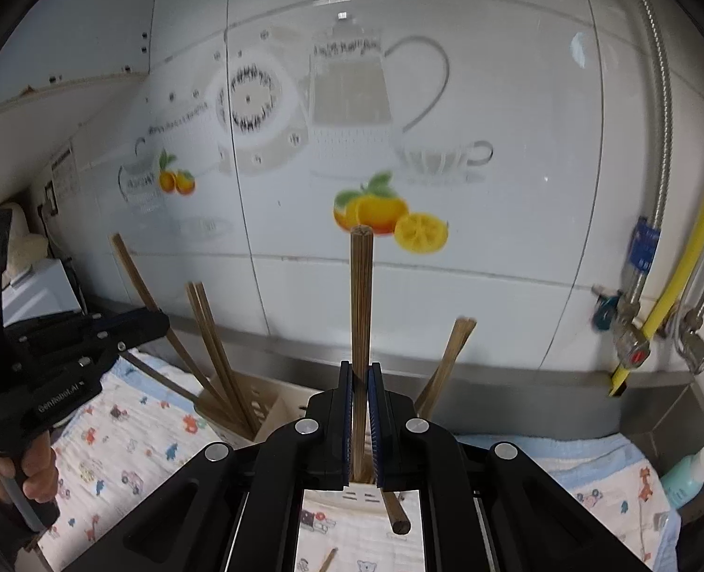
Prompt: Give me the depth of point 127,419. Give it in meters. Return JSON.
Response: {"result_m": 0.335}

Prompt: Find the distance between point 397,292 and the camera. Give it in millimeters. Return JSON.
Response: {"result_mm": 275}

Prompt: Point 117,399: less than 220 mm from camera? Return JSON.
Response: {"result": false}

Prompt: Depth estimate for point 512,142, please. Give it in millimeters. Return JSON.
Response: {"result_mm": 178}

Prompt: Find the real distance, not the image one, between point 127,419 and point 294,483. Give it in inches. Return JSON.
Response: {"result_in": 19.3}

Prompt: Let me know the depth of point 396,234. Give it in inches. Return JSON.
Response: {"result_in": 9.7}

